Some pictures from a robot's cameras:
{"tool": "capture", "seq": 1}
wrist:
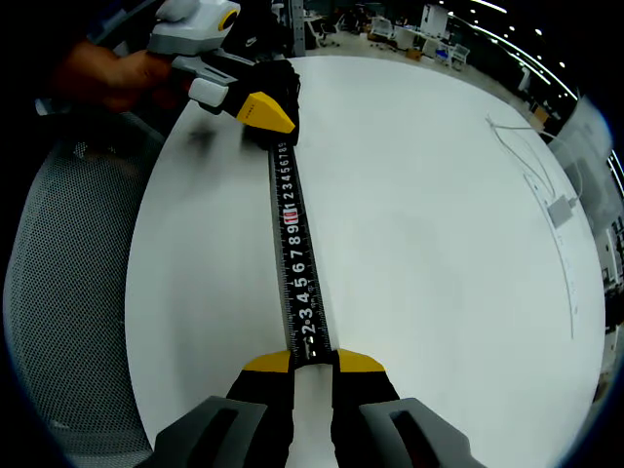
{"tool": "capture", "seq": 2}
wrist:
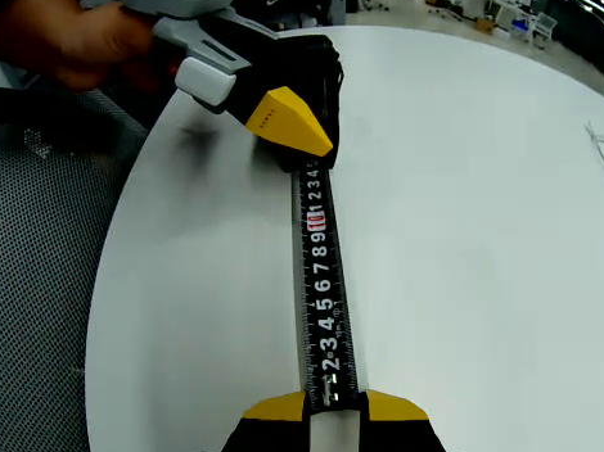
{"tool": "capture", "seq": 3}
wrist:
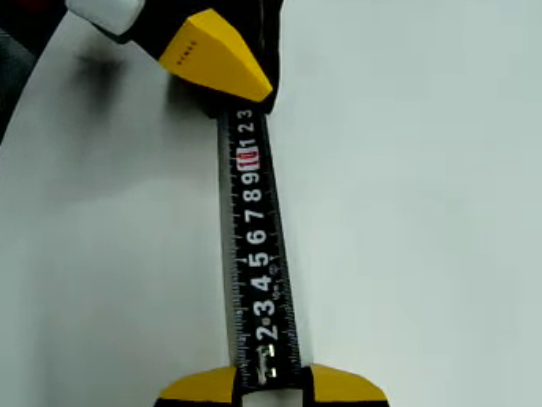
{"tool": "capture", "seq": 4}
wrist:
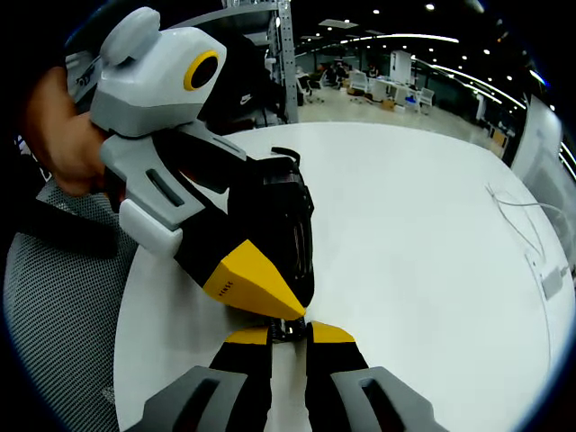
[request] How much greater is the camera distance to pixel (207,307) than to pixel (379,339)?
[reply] Approximately 2.8 centimeters.
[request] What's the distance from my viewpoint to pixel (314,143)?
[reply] Estimated at 31.7 centimeters.
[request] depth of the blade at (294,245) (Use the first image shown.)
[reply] 13.3 centimeters or so.
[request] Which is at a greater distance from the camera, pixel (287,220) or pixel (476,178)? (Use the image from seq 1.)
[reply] Pixel (476,178) sits farther back.
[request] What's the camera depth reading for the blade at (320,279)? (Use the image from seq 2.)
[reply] The blade at (320,279) sits about 12.8 centimeters away.
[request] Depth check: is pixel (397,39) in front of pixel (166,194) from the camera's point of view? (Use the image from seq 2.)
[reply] No
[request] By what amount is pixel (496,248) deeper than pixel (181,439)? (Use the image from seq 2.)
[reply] About 3.2 centimeters.
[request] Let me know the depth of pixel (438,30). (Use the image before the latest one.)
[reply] Approximately 21.2 centimeters.
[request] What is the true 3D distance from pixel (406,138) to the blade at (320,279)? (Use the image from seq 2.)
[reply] Roughly 13.8 centimeters.
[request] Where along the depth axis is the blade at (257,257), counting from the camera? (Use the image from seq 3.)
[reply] The camera is 12.5 centimeters from the blade at (257,257).
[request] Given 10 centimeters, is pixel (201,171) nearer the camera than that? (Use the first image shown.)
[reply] No
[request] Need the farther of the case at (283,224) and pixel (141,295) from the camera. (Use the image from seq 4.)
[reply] Pixel (141,295) is the farther one.
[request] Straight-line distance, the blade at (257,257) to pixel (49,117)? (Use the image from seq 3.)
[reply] Around 17.8 centimeters.
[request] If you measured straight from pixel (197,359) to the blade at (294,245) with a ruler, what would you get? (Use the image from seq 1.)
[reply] approx 11.5 centimeters
